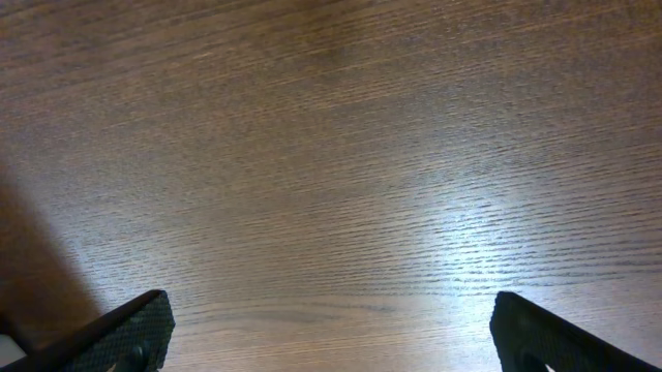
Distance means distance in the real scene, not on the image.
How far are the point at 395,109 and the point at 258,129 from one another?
65mm

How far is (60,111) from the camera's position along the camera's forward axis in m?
0.157

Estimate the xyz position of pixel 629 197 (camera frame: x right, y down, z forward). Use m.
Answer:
(0.153, 0.007, 0.169)

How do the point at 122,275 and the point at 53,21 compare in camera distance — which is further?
the point at 122,275

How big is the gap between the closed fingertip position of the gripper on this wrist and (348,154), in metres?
0.085

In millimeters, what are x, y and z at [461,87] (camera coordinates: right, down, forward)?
(59, -43, 147)

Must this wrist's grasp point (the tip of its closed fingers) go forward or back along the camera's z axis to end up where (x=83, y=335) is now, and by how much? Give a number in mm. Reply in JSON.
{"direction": "back", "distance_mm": 28}

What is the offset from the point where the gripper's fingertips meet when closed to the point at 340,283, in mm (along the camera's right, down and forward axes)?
(8, 24, 105)

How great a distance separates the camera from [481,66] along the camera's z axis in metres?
0.143

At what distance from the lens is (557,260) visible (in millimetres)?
188

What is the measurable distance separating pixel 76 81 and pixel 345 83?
0.122 meters

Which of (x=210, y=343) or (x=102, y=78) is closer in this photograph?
(x=102, y=78)

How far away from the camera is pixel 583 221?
17.6cm

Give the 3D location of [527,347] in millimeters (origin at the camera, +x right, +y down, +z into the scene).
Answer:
(47, 39, 79)

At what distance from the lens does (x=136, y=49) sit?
144mm

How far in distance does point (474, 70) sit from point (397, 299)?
135 mm

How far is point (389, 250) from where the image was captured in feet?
0.617

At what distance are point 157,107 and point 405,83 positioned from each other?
0.114 meters

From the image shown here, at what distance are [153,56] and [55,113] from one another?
5.9 cm

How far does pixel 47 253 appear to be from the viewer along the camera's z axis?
0.646ft

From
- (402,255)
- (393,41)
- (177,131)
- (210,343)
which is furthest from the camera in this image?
(210,343)

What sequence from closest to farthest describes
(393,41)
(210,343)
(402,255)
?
1. (393,41)
2. (402,255)
3. (210,343)

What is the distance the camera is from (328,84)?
0.148m

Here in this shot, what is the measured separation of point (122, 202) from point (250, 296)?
9.1 centimetres

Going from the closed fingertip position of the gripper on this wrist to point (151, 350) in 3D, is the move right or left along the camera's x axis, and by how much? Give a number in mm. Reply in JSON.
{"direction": "left", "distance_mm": 45}

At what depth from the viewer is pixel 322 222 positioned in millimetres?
181

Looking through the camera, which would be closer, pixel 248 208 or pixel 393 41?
pixel 393 41
